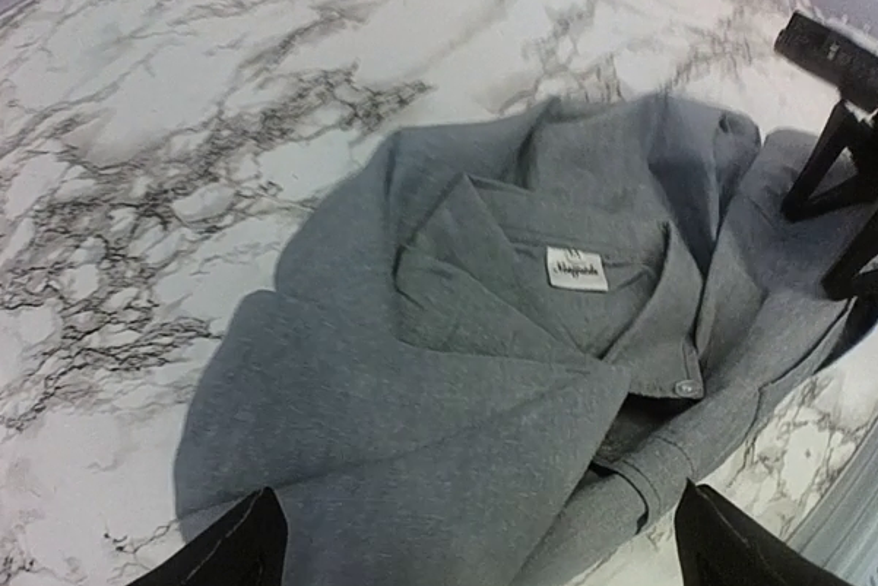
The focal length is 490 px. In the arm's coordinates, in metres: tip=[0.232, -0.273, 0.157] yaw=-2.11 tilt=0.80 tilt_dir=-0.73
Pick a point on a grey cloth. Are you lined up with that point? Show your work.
Grey cloth: at (462, 425)
Spot straight below the gripper: (426, 476)
Error right in the picture ≈ 0.007 m
Error up in the picture ≈ 0.023 m
Picture right, in the arm's axes = (cos(yaw), sin(yaw)) = (cos(-2.11), sin(-2.11)) = (-0.513, -0.858)
Picture up, in the arm's axes = (-sin(yaw), cos(yaw)) = (0.858, -0.513)
Move = error right × picture right + error up × picture up = 0.007 × (-0.513, -0.858) + 0.023 × (0.858, -0.513) = (0.016, -0.018) m
New position = tip + move = (0.232, -0.273) + (0.016, -0.018) = (0.248, -0.291) m
Distance to move = √(0.016² + (-0.018)²) = 0.024 m
Lined up (within 0.02 m)? 0.024 ≥ 0.02, so no
